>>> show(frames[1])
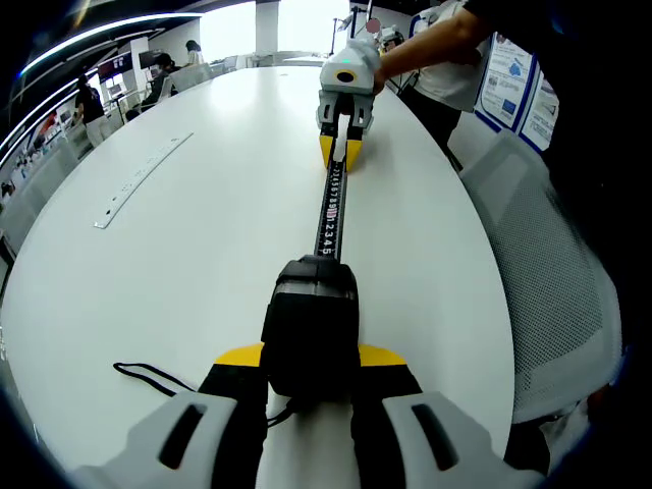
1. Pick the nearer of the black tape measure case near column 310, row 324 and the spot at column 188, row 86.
the black tape measure case near column 310, row 324
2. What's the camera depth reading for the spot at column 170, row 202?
24.2 cm
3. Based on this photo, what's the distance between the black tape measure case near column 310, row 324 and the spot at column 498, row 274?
27.4 cm
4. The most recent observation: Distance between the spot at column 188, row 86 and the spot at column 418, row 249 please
153.9 cm
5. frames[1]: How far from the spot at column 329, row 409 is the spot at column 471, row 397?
13.8 cm
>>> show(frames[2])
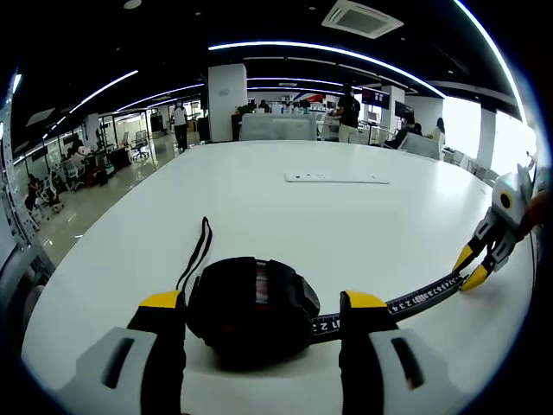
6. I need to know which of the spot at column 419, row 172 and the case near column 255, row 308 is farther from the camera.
the spot at column 419, row 172
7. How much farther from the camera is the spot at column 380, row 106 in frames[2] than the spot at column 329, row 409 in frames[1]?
252.4 cm
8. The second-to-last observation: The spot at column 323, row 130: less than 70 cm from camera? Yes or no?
yes
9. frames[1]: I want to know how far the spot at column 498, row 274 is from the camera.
21.2 cm
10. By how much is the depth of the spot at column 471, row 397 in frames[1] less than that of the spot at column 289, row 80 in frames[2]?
486.2 cm
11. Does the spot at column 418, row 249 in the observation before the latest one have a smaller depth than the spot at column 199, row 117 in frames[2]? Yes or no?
yes
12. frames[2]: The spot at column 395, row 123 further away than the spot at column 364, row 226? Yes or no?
yes
